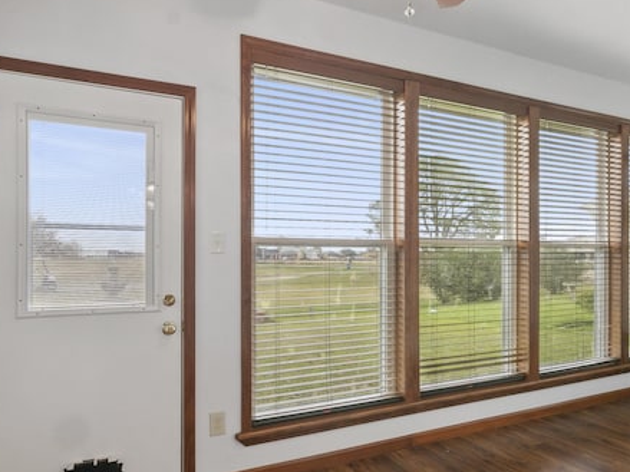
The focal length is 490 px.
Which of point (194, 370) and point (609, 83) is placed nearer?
point (194, 370)

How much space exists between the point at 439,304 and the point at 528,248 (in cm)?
91

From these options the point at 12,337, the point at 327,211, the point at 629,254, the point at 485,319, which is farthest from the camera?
the point at 629,254

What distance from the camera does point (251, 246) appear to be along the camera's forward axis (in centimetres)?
272

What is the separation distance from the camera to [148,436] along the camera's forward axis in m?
2.44

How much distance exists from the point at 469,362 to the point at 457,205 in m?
1.13

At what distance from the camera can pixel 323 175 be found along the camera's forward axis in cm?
295

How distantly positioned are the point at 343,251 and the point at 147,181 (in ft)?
3.91

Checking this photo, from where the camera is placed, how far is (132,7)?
2.49 metres

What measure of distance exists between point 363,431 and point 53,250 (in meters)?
1.98

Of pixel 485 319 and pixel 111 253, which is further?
pixel 485 319

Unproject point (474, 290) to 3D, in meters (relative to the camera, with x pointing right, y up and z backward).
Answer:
(1.17, -0.40, -3.48)

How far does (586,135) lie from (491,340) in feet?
6.44

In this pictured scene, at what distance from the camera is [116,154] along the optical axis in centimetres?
244

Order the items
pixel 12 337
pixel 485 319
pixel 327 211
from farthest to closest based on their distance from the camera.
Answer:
1. pixel 485 319
2. pixel 327 211
3. pixel 12 337

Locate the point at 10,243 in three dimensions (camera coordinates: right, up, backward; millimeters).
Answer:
(-1333, -34, -2240)

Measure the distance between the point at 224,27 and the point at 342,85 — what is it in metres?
0.76

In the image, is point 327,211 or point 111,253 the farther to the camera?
point 327,211

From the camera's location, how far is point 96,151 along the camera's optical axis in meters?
2.40

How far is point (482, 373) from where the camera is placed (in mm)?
3503

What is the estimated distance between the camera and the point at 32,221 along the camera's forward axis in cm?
228

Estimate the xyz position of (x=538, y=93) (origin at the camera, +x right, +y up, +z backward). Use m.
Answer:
(1.74, 1.10, -3.71)

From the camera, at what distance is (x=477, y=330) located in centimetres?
348
